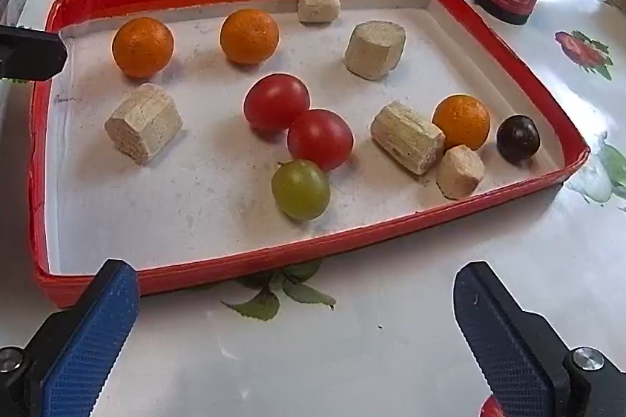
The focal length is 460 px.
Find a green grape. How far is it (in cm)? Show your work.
Position in the image: (300, 188)
Opposite edges: (291, 160), (311, 219)
Span in the image = √((311 − 291)² + (219 − 160)²) = 62 px
Real span ≈ 2.8 cm
Distance = focal length × real span / span in the image = 460 × 2.8 / 62 = 20.8 cm
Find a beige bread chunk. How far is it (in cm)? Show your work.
Position in the image: (399, 131)
Opposite edges: (376, 114), (437, 159)
Span in the image = √((437 − 376)² + (159 − 114)²) = 76 px
Real span ≈ 4.0 cm
Distance = focal length × real span / span in the image = 460 × 4.0 / 76 = 24.2 cm
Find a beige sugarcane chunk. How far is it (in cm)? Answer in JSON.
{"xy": [317, 4], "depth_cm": 31.2}
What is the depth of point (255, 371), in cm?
16.4
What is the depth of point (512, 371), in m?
0.077
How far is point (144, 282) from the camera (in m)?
0.157
